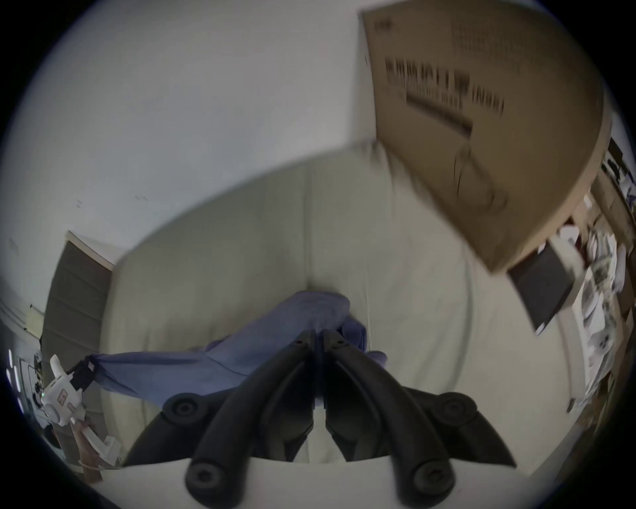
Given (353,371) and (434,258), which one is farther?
(434,258)

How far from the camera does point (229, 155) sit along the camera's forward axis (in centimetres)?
51.8

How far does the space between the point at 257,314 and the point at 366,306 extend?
195mm

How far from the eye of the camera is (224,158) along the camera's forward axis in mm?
524

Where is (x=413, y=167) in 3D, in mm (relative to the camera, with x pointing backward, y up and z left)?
(-447, 243, -266)

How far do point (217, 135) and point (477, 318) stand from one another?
30.89 inches

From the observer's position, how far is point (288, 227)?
42.3 centimetres

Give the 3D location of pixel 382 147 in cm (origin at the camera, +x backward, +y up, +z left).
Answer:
(-53.3, 35.2, -21.3)

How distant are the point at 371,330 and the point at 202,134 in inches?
26.62

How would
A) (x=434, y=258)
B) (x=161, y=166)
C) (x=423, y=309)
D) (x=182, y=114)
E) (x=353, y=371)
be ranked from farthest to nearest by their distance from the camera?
1. (x=161, y=166)
2. (x=182, y=114)
3. (x=434, y=258)
4. (x=423, y=309)
5. (x=353, y=371)

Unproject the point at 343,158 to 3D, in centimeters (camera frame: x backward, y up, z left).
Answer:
(-53.1, 29.7, -7.9)

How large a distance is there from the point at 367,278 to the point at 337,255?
2.95 inches

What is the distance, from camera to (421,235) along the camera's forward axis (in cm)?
34.2

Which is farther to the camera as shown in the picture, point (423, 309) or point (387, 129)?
point (387, 129)

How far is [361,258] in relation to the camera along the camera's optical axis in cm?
34.4

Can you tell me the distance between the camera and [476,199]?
0.877ft

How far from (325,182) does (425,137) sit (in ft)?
0.94

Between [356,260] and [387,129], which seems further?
[387,129]

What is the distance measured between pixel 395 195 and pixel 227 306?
451mm

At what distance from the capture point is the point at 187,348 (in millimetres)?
314

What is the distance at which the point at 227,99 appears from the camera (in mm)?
374

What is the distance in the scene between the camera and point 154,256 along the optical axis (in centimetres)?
50.7

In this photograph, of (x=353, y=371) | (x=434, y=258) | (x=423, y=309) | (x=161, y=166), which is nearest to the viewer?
(x=353, y=371)
